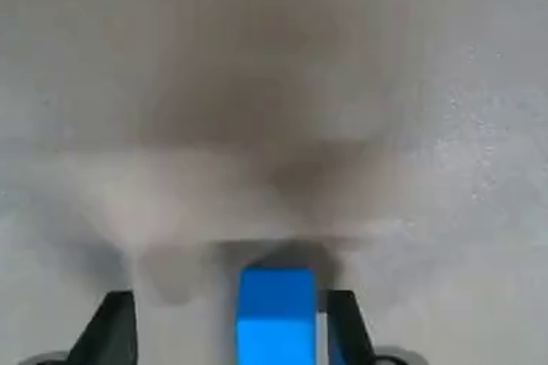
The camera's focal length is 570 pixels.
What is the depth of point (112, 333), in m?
0.12
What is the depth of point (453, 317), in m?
0.16
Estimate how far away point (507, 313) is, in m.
0.16
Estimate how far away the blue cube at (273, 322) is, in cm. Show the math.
Actual size ~ 1.8 cm
Endpoints: (236, 322), (315, 324)
Size in the image = sqrt((315 - 236)**2 + (324 - 322)**2) = 79 px
Distance = focal length * actual size / size in the image = 570 * 1.8 / 79 = 13.0 cm
